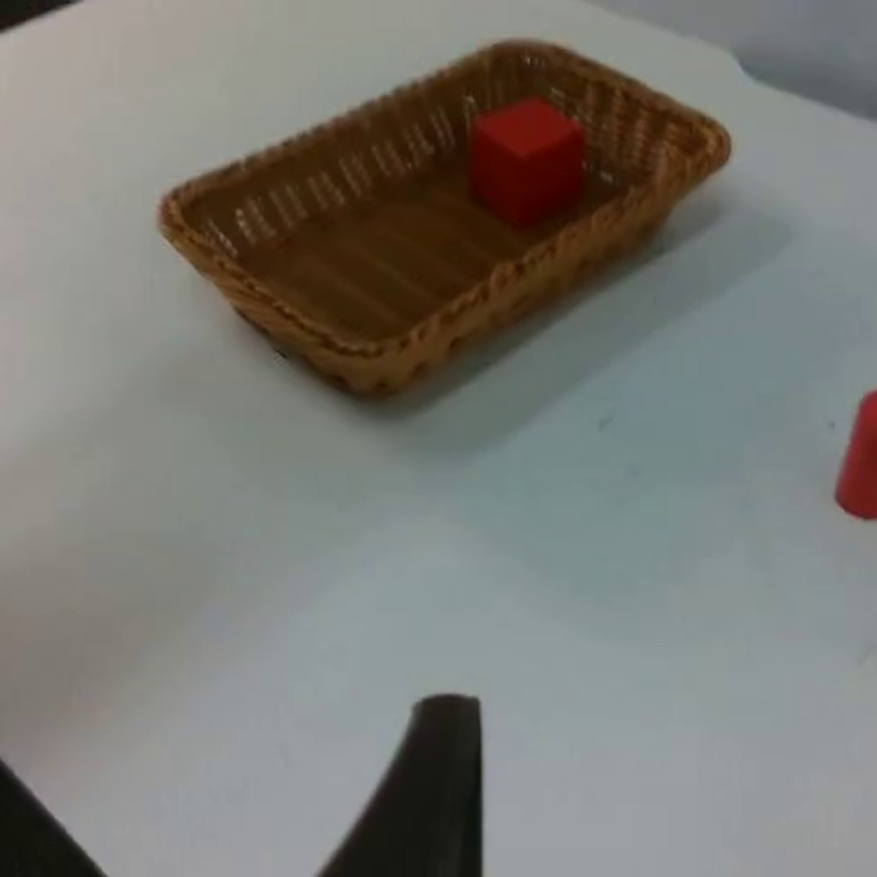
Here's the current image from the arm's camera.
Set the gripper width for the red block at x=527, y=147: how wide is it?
The red block at x=527, y=147: about 0.066 meters.
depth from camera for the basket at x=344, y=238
Roughly 0.669 meters.
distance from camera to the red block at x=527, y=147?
0.633 meters from the camera.
